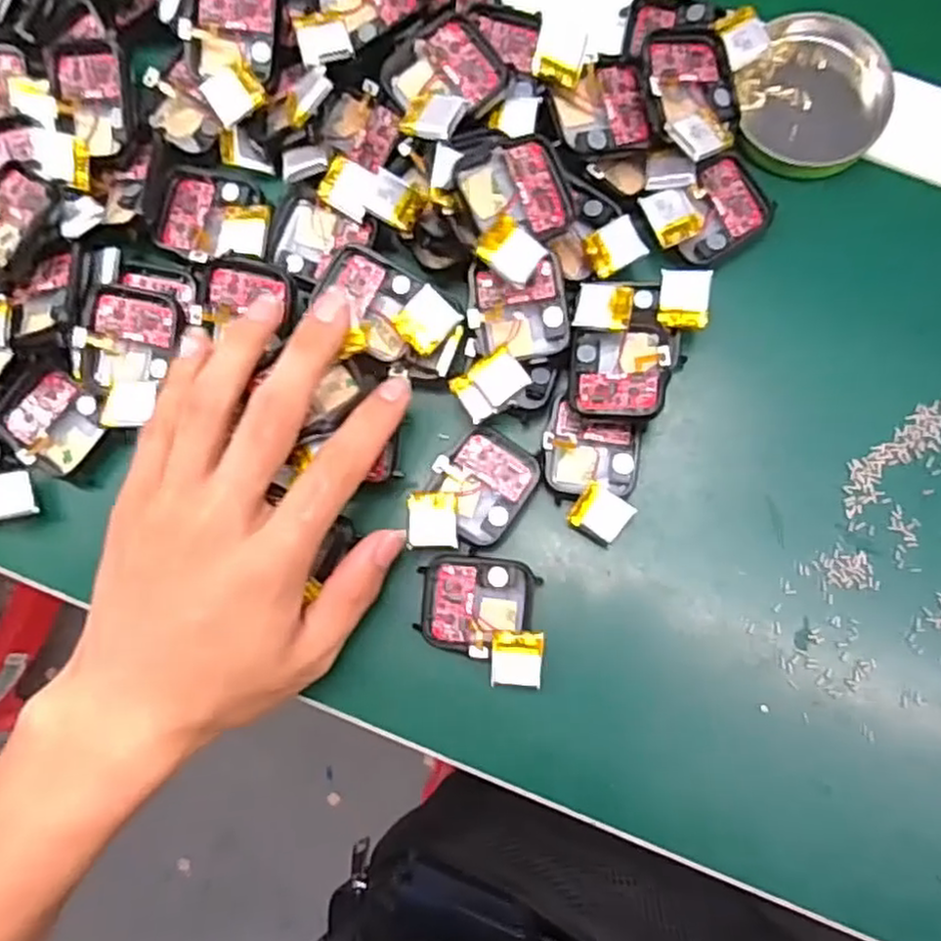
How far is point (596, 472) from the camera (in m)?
0.281
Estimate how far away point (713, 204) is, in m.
0.283
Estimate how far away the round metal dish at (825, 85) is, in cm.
29.8
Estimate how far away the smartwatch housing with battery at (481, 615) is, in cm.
28.6
